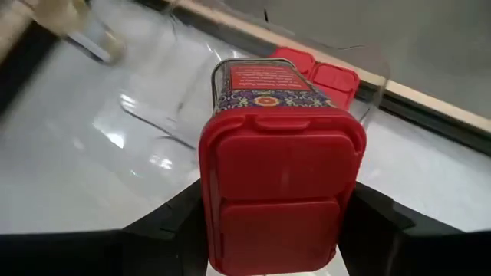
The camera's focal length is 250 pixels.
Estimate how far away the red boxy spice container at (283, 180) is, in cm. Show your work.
Actual size ≈ 4.6 cm
Opposite edges: (199, 167), (358, 167)
Apparent size = 358 − 199 = 159 px
Distance from the camera = focal length × actual size ÷ apparent size = 250 × 4.6 ÷ 159 = 7.2 cm
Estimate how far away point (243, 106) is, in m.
0.072
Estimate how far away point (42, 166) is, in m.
0.407
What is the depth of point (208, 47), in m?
0.399
